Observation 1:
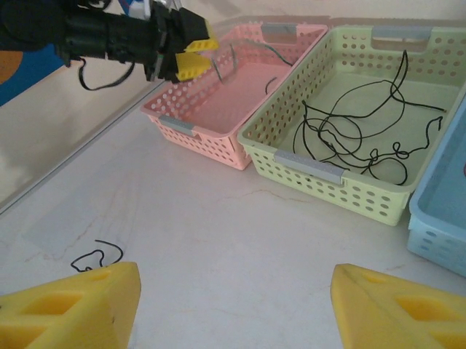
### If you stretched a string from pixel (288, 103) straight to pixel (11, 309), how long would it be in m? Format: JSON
{"result_m": 0.42}

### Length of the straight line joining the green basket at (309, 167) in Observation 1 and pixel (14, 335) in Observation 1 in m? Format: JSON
{"result_m": 0.28}

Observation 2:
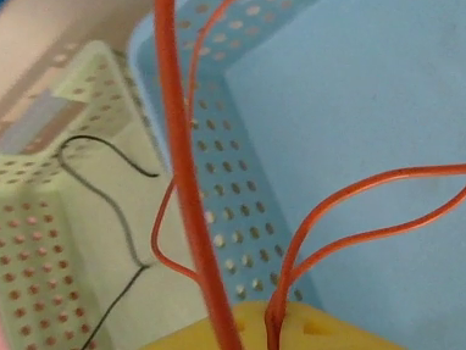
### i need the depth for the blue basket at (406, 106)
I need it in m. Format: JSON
{"result_m": 0.26}

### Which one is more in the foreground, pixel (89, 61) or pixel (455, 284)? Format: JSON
{"result": "pixel (455, 284)"}

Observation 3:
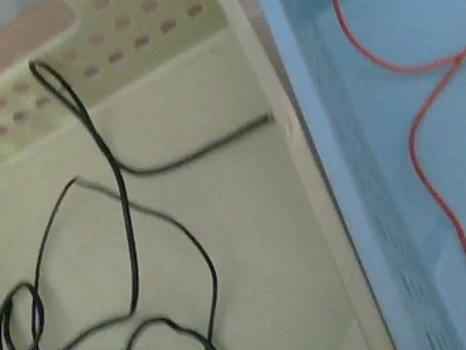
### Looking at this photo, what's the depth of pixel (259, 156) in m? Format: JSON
{"result_m": 0.23}

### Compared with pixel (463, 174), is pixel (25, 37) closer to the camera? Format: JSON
{"result": false}

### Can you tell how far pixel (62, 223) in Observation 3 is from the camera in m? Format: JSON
{"result_m": 0.26}

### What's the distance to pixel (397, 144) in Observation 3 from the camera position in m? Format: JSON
{"result_m": 0.20}

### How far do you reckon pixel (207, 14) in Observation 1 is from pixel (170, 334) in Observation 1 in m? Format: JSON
{"result_m": 0.69}

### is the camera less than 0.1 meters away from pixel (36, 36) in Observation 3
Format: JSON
{"result": false}

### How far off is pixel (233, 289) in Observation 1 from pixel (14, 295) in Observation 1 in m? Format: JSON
{"result_m": 0.28}

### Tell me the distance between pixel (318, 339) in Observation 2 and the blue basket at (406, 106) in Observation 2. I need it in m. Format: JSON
{"result_m": 0.22}

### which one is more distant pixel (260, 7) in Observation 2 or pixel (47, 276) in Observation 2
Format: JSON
{"result": "pixel (47, 276) in Observation 2"}

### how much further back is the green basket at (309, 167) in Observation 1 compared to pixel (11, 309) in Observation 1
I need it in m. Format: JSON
{"result_m": 0.24}

